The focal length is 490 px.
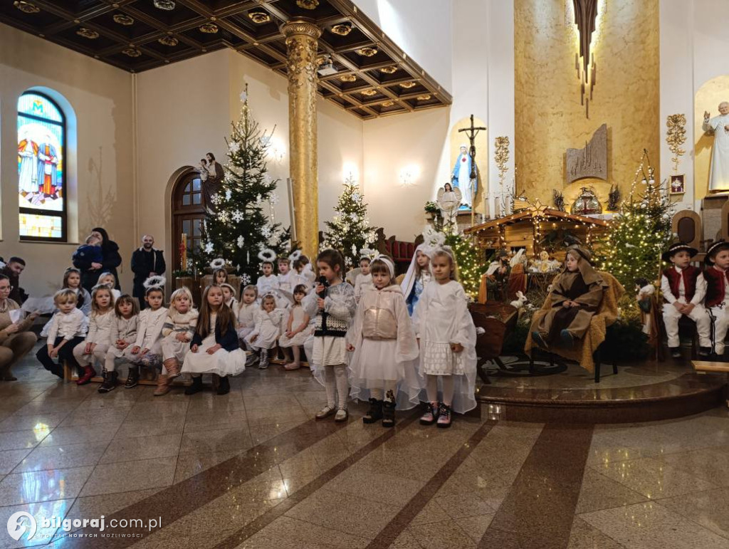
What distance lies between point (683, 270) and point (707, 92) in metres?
9.49

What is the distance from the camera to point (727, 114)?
1270 cm

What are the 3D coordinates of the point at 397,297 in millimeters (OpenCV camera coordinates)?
(297, 204, 4418)

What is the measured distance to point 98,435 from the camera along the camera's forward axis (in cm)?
412

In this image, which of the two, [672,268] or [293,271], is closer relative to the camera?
[672,268]

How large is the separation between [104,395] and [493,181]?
13219 millimetres

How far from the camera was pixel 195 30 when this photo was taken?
11.4 m

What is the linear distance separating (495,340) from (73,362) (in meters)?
5.09

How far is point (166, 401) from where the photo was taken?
5180 millimetres

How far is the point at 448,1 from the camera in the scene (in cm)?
1636

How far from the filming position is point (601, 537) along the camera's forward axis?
2.54 meters

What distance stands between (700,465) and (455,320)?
2.04 metres

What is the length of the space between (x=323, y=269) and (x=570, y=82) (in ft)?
50.6

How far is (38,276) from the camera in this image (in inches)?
435

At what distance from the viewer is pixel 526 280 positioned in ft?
28.3

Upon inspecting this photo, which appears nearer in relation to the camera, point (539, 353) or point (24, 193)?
point (539, 353)

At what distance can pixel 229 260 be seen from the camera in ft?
32.5

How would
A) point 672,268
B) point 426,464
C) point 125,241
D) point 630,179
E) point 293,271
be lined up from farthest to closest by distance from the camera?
point 630,179 > point 125,241 > point 293,271 > point 672,268 > point 426,464

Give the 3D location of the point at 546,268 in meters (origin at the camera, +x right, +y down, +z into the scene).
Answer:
(3.14, -0.10, 8.52)

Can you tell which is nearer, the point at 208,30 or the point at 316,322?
the point at 316,322

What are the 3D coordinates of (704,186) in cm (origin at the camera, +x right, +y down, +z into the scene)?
(903, -235, 1311)

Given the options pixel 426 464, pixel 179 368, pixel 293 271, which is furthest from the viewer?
pixel 293 271

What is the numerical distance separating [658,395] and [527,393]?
1207 millimetres
